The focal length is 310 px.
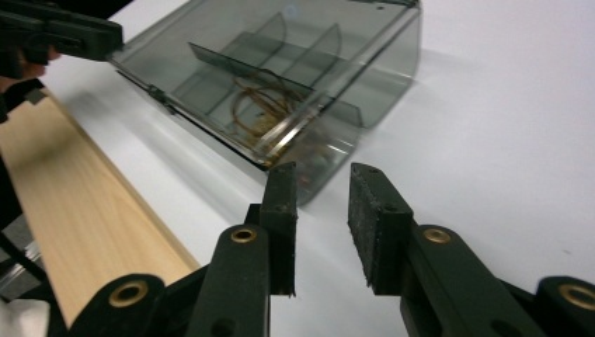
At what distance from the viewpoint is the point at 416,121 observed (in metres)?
0.18

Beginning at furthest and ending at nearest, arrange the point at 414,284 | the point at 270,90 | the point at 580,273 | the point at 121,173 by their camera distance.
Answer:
the point at 121,173, the point at 270,90, the point at 580,273, the point at 414,284

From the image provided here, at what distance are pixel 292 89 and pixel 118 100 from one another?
0.20 metres

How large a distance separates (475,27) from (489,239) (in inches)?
5.98

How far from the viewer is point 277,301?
14.2 centimetres

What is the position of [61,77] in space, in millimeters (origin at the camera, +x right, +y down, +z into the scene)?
(-292, -112, 375)

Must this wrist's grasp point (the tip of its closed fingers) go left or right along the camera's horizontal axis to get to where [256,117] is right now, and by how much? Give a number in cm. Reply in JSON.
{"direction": "left", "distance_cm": 3.5}

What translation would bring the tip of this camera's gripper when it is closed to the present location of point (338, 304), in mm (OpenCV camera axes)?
(10, 53, 21)

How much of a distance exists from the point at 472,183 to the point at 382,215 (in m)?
0.10

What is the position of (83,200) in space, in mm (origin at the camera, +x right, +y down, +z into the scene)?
(-183, 28, 260)

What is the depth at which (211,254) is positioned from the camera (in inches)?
6.54

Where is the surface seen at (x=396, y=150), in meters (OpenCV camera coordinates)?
(0.055, -0.009, 0.169)

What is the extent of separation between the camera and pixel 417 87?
7.50 inches

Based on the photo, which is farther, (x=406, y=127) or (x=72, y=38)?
(x=72, y=38)

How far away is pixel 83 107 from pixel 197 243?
9.37 inches

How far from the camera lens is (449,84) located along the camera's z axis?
184 millimetres

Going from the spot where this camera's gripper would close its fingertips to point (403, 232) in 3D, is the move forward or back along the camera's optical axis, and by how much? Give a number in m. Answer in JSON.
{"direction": "back", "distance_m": 0.041}

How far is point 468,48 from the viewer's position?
0.644 feet

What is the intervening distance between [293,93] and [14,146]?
36.9cm

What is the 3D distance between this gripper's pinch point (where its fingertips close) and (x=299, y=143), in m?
0.03

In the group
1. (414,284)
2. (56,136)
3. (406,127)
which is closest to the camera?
(414,284)

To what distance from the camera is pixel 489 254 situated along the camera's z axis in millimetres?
126

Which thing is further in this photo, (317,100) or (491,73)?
(491,73)

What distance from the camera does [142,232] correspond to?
0.717 ft

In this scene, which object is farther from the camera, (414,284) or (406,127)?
(406,127)

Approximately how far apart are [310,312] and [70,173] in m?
0.28

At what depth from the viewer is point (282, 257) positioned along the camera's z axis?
0.240 ft
